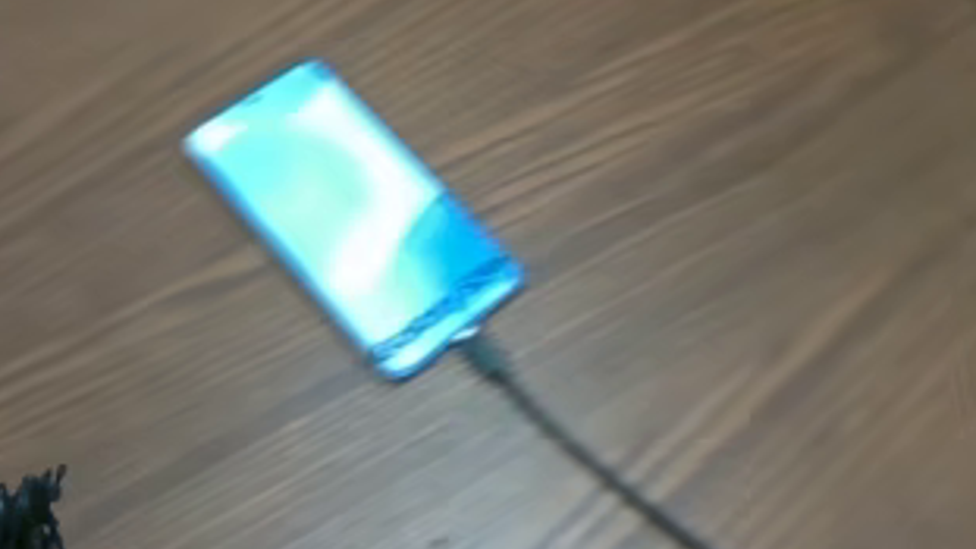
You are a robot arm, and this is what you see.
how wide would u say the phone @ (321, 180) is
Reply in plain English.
Roughly 0.075 m.
